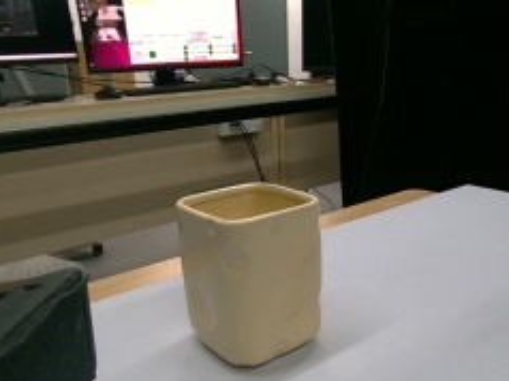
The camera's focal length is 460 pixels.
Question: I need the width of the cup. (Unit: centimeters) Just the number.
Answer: 9.4

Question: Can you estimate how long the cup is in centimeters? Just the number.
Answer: 13.6

